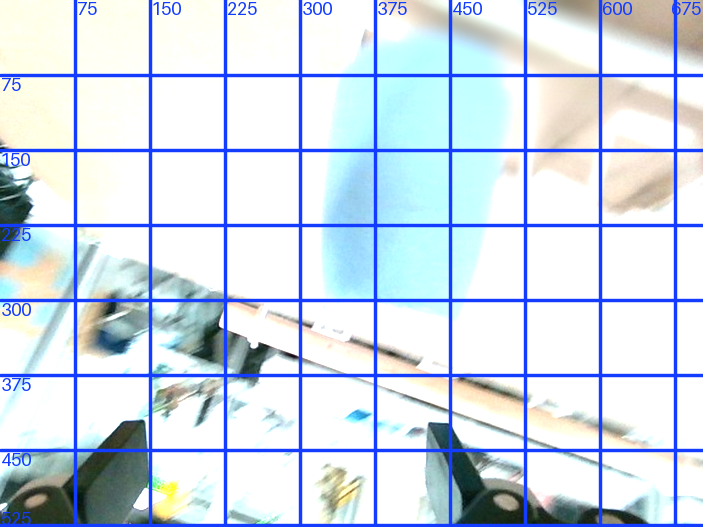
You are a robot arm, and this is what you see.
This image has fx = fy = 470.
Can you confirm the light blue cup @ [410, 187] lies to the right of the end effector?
yes
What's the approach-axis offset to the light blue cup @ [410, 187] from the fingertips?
0.9 cm
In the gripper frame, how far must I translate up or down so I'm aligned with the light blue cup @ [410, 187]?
9.1 cm up
